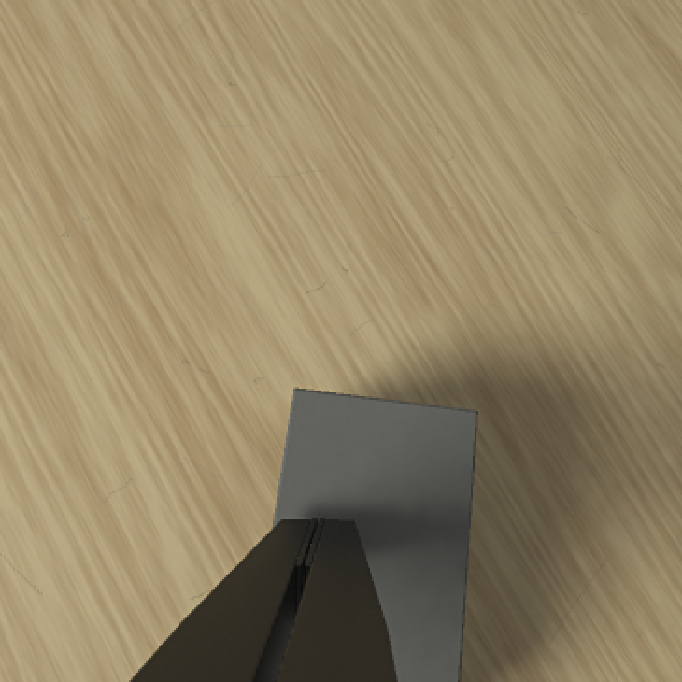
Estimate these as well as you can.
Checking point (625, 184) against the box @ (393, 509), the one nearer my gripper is the box @ (393, 509).
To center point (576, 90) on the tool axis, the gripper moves 11.1 centimetres to the right and 15.6 centimetres up.
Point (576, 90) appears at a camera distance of 30.3 centimetres.
